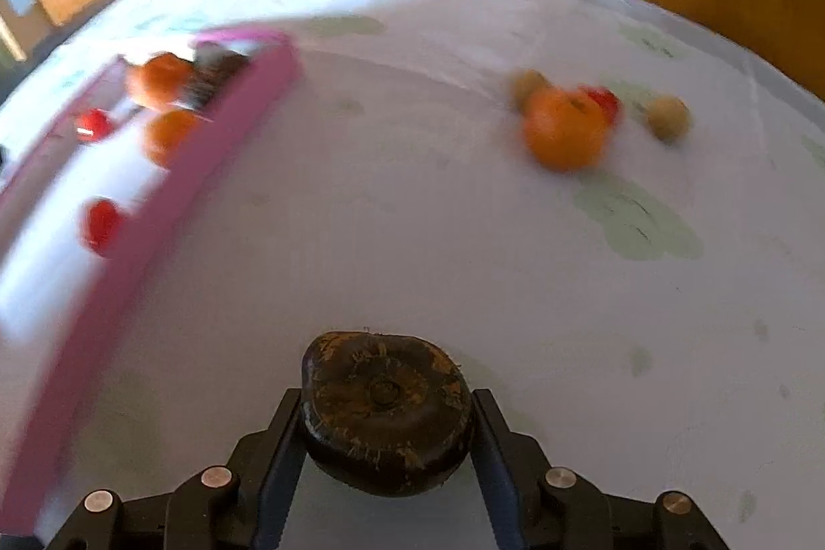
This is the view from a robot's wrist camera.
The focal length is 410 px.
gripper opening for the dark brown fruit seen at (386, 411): 1.7 inches
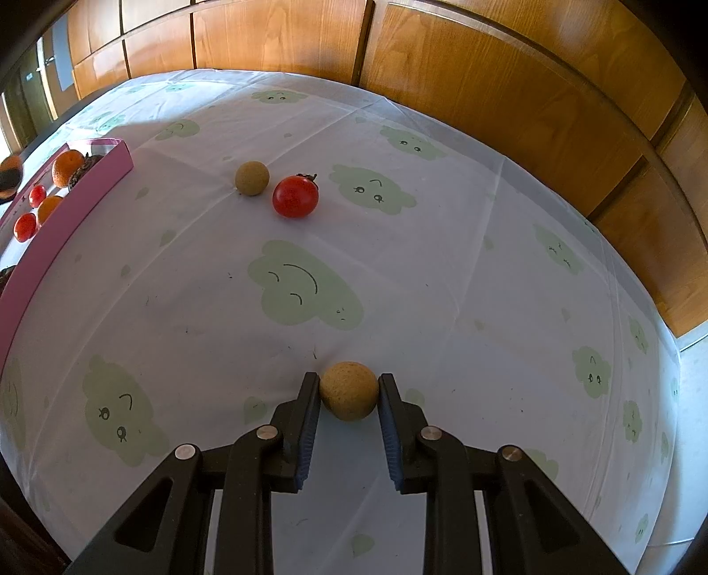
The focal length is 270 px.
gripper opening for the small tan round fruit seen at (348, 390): 1.0 inches
